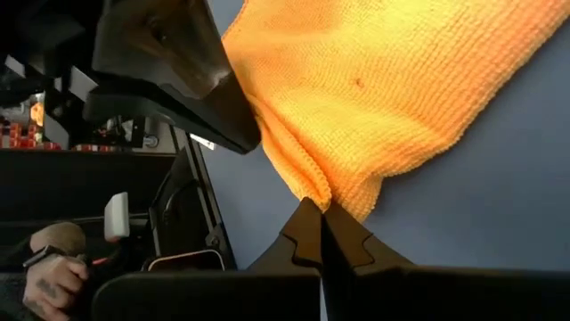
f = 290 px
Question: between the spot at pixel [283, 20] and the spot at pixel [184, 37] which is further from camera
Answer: The spot at pixel [283, 20] is the farther one.

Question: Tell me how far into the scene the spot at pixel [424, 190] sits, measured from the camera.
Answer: The depth is 103 millimeters.

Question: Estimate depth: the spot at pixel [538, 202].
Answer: It's 79 millimeters away.

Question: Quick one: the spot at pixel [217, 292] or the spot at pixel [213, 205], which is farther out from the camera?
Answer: The spot at pixel [213, 205] is the farther one.

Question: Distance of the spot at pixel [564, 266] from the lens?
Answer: Maybe 74 millimeters.

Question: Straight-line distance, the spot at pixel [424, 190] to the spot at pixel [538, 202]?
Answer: It comes to 31 millimeters.

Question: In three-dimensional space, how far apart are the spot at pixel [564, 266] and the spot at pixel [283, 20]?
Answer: That's roughly 154 millimeters.

